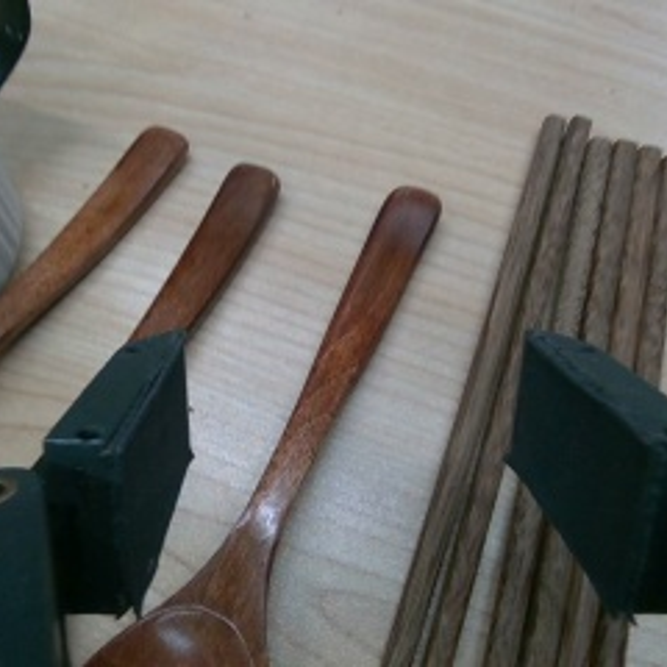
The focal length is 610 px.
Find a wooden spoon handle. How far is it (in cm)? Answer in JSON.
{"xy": [248, 195], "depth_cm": 16.8}
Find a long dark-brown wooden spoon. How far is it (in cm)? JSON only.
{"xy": [207, 626], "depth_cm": 11.3}
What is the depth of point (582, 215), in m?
0.165
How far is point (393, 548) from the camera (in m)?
0.130
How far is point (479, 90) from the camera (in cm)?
20.0
